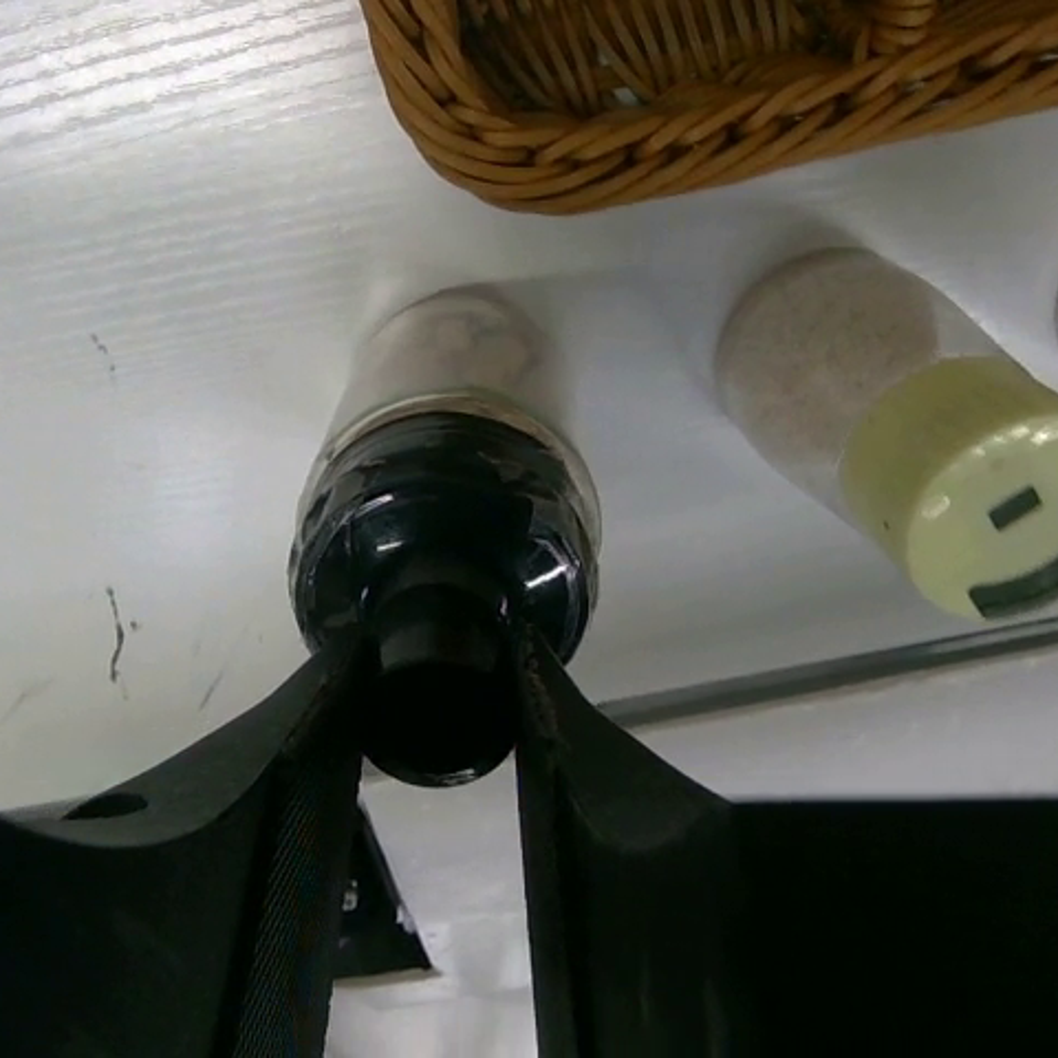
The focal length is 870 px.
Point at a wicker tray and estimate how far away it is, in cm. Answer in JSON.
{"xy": [677, 122], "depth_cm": 17.1}
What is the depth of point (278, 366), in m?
0.256
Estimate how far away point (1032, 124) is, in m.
0.231
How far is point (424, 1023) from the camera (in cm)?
42.3
